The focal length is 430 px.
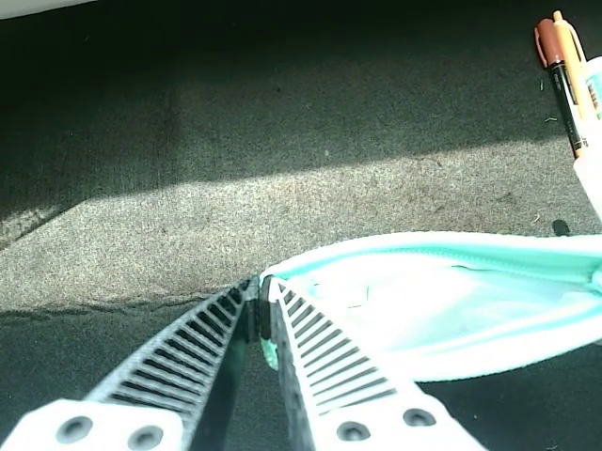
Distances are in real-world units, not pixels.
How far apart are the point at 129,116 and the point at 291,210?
0.131 m

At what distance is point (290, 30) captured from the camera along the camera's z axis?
289 mm

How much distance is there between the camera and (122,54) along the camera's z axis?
11.83 inches

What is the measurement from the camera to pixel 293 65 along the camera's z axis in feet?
0.946

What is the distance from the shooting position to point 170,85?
0.296 m

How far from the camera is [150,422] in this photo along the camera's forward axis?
6.9 centimetres

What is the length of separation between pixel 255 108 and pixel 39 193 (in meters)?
0.164

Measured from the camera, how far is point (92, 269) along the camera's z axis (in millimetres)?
297

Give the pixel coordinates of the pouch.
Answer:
(451,302)

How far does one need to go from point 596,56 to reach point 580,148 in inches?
2.41

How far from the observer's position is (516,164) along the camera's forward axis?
27.6 centimetres

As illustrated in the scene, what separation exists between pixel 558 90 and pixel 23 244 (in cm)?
37.3

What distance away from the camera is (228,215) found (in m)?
0.290

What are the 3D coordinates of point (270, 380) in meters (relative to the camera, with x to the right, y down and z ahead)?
(-0.014, 0.106, 0.284)

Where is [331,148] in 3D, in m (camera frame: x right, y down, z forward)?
(0.027, -0.047, 0.285)
